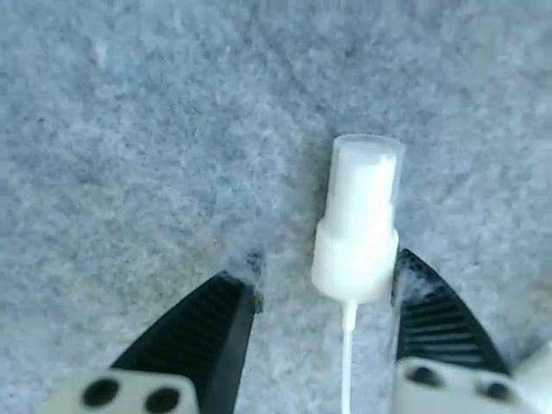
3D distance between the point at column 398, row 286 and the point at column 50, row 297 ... 12 cm.
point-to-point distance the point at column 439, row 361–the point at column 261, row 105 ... 7 cm.
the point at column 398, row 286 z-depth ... 10 cm.
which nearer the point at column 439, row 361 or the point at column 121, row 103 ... The point at column 439, row 361.
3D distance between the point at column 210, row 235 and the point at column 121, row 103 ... 5 cm.
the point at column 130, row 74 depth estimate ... 10 cm.
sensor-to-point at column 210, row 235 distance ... 12 cm.
